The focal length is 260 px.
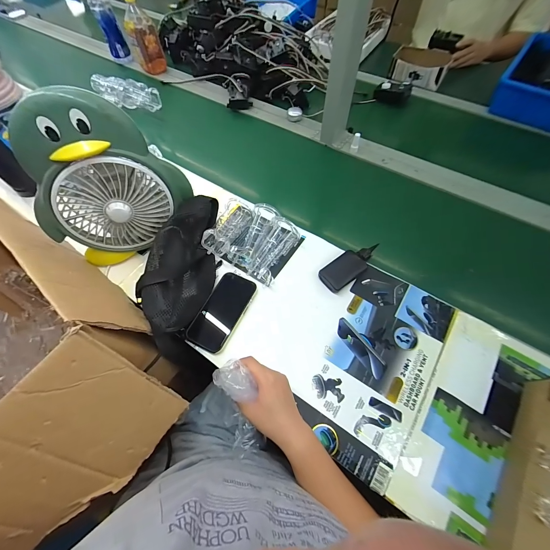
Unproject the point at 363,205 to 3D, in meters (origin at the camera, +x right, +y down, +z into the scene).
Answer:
(0.325, -0.257, 0.966)

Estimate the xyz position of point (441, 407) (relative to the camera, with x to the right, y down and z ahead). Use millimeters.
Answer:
(256, 204, 404)

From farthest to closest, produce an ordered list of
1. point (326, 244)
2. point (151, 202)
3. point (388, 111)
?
point (388, 111)
point (326, 244)
point (151, 202)

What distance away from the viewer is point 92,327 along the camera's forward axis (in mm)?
324

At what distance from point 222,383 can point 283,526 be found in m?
0.16

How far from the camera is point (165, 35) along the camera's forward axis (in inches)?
39.76

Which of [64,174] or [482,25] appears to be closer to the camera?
[64,174]

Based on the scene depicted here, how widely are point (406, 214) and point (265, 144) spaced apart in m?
0.55

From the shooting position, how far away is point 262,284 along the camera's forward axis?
52.6cm

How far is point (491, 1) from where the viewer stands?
1.04 m

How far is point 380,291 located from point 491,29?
4.508ft

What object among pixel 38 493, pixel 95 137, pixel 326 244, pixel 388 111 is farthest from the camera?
pixel 388 111

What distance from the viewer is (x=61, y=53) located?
3.685ft

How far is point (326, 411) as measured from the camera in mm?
414

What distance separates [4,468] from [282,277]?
1.435 feet

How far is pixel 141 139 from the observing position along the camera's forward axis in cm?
43.4

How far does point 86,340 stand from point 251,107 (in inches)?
33.15

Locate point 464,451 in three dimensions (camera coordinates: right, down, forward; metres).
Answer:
(0.273, 0.255, 0.379)

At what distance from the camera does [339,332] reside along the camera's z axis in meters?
0.48

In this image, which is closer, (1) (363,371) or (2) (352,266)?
(1) (363,371)

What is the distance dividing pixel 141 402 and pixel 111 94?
965 millimetres

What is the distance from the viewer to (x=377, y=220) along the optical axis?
37.35 inches

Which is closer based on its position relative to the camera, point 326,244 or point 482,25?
point 326,244
